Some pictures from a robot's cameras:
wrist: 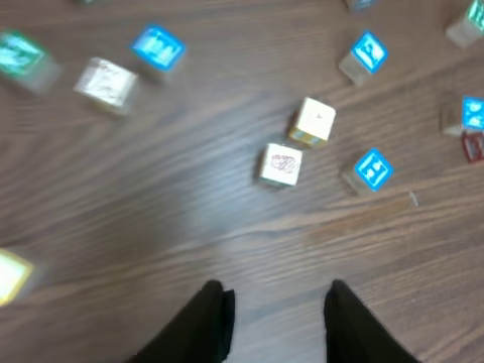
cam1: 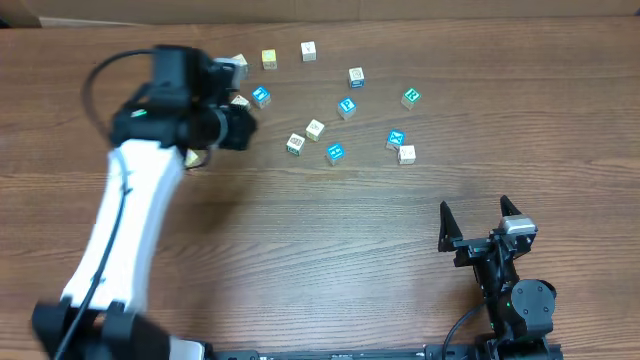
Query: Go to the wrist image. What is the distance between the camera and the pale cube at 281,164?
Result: 28.1 centimetres
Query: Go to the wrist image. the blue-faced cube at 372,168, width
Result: 4.3 centimetres
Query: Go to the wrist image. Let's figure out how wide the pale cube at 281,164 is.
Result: 3.7 centimetres
